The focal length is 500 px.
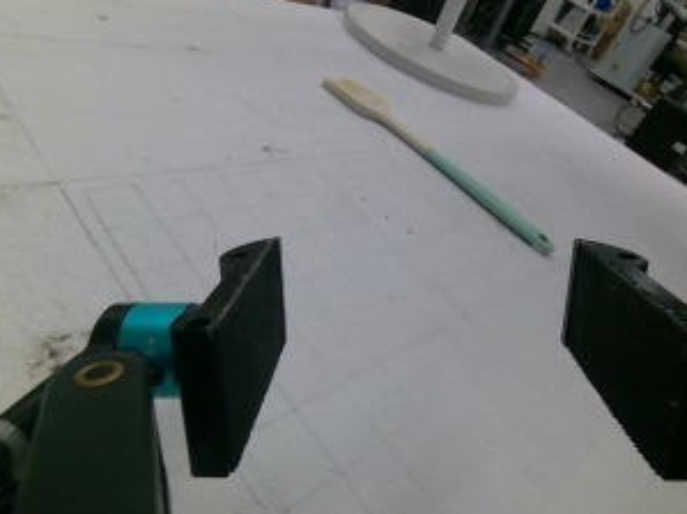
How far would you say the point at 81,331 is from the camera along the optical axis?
0.513 ft

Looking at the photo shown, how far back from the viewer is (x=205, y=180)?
234mm

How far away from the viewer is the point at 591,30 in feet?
13.25

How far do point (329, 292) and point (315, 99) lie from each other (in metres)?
0.19

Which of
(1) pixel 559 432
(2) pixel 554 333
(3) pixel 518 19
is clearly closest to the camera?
(1) pixel 559 432

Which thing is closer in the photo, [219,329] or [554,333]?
[219,329]

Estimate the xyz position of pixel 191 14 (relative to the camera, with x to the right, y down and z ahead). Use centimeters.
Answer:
(-11.4, -18.3, 38.2)

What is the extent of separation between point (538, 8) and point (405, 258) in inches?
158.20

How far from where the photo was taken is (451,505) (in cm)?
15.3

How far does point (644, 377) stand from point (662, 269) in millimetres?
323

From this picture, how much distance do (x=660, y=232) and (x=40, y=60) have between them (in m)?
0.45

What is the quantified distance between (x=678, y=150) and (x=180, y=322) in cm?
289.8

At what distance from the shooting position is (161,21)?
35.3 centimetres

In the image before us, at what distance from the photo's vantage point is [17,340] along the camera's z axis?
0.15 metres

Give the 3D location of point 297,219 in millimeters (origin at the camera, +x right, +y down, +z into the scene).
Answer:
(-21, -18, 236)

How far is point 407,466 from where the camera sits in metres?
0.16

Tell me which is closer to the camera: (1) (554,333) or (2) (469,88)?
(1) (554,333)

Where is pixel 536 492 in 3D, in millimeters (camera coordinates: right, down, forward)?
(66, 81, 166)

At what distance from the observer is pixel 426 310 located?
218mm

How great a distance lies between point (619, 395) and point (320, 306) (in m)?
0.13

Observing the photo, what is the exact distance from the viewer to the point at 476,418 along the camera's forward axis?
0.18 meters

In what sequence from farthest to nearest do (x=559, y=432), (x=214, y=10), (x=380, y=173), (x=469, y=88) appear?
(x=469, y=88) → (x=214, y=10) → (x=380, y=173) → (x=559, y=432)
